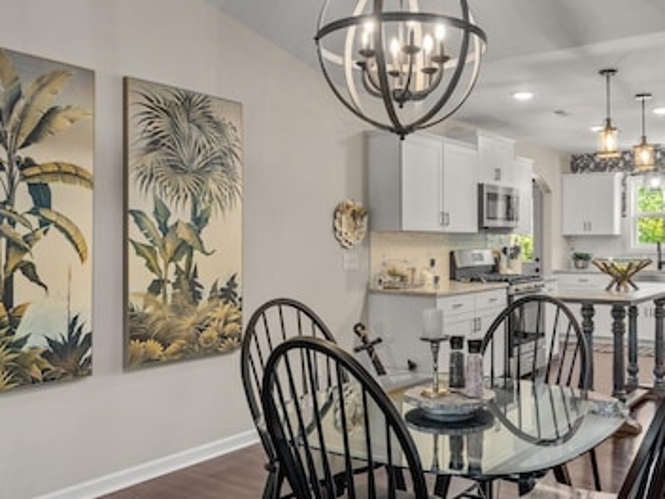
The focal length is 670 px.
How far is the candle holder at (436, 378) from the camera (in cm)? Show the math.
Edges: (435, 338), (435, 397)
True size ≈ 21.4 cm
Size in pixels = 397 − 338 = 59 px
Distance from the camera = focal length × true size ÷ size in pixels = 670 × 21.4 ÷ 59 = 243.0 cm
